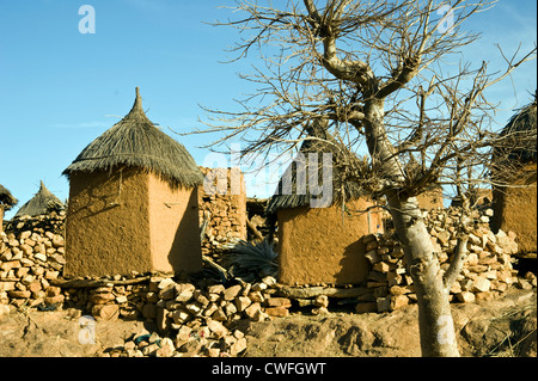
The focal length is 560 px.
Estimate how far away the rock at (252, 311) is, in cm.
935.9
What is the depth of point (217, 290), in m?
9.73
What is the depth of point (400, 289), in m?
8.92
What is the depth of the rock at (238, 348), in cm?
859.4
